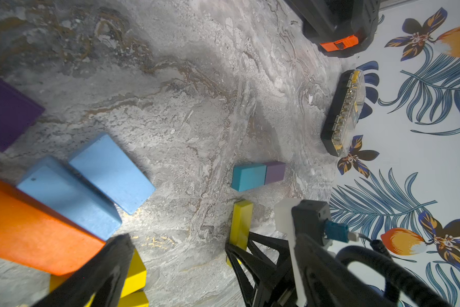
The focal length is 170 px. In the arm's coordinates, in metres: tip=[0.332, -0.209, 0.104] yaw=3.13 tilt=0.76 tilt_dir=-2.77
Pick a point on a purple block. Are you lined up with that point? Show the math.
Purple block: at (276, 167)
Going straight down, the gripper lands at: (155, 194)
Gap right in the picture ≈ 0.201 m
Gap up in the picture ≈ -0.020 m (measured parallel to the ground, though from here the point appears above the landing spot)
Picture right, in the arm's axes = (cos(yaw), sin(yaw)) = (cos(3.13), sin(3.13)) = (-1.000, 0.012)
Picture up, in the arm's axes = (-sin(yaw), cos(yaw)) = (-0.012, -1.000)
Move = gap right · picture right + gap up · picture up = 0.201 · (-1.000, 0.012) + (-0.020) · (-0.012, -1.000) = (-0.201, 0.022) m
Goal = tip + move = (0.332, -0.209) + (-0.201, 0.022) = (0.131, -0.187) m
Distance to move = √((-0.201)² + 0.022²) = 0.202 m
Lined up (within 0.02 m)? 0.202 ≥ 0.02, so no
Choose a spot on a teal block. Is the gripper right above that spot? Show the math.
Teal block: at (248, 175)
Going straight down, the gripper lands at: (155, 194)
Gap right in the picture ≈ 0.131 m
Gap up in the picture ≈ -0.015 m (measured parallel to the ground, though from here the point appears above the landing spot)
Picture right, in the arm's axes = (cos(yaw), sin(yaw)) = (cos(3.13), sin(3.13)) = (-1.000, 0.012)
Picture up, in the arm's axes = (-sin(yaw), cos(yaw)) = (-0.012, -1.000)
Move = gap right · picture right + gap up · picture up = 0.131 · (-1.000, 0.012) + (-0.015) · (-0.012, -1.000) = (-0.131, 0.017) m
Goal = tip + move = (0.332, -0.209) + (-0.131, 0.017) = (0.201, -0.192) m
Distance to move = √((-0.131)² + 0.017²) = 0.132 m
Lined up (within 0.02 m)? 0.132 ≥ 0.02, so no
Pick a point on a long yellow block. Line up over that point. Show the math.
Long yellow block: at (243, 207)
Going straight down, the gripper lands at: (155, 194)
Gap right in the picture ≈ 0.126 m
Gap up in the picture ≈ -0.061 m
Picture right, in the arm's axes = (cos(yaw), sin(yaw)) = (cos(3.13), sin(3.13)) = (-1.000, 0.012)
Picture up, in the arm's axes = (-sin(yaw), cos(yaw)) = (-0.012, -1.000)
Move = gap right · picture right + gap up · picture up = 0.126 · (-1.000, 0.012) + (-0.061) · (-0.012, -1.000) = (-0.125, 0.063) m
Goal = tip + move = (0.332, -0.209) + (-0.125, 0.063) = (0.207, -0.146) m
Distance to move = √((-0.125)² + 0.063²) = 0.140 m
Lined up before the move (within 0.02 m)? 0.140 ≥ 0.02, so no
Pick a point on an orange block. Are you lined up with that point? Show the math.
Orange block: at (19, 231)
Going straight down, the gripper lands at: (155, 194)
Gap right in the picture ≈ -0.081 m
Gap up in the picture ≈ 0.004 m
Picture right, in the arm's axes = (cos(yaw), sin(yaw)) = (cos(3.13), sin(3.13)) = (-1.000, 0.012)
Picture up, in the arm's axes = (-sin(yaw), cos(yaw)) = (-0.012, -1.000)
Move = gap right · picture right + gap up · picture up = -0.081 · (-1.000, 0.012) + 0.004 · (-0.012, -1.000) = (0.081, -0.005) m
Goal = tip + move = (0.332, -0.209) + (0.081, -0.005) = (0.413, -0.214) m
Distance to move = √(0.081² + (-0.005)²) = 0.081 m
Lined up (within 0.02 m)? 0.081 ≥ 0.02, so no
